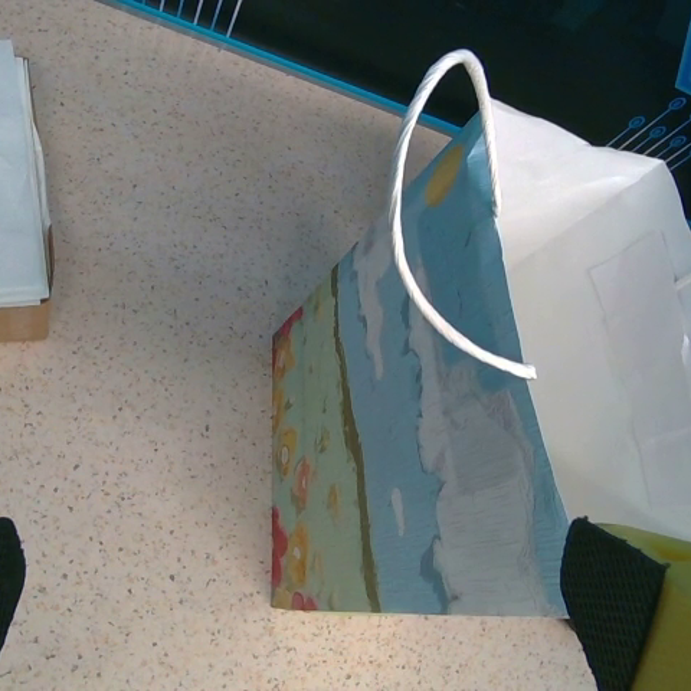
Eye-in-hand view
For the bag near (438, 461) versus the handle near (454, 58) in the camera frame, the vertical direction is down.
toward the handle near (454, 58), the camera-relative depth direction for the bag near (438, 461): closer
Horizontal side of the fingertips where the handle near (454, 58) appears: right
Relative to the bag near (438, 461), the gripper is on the left.
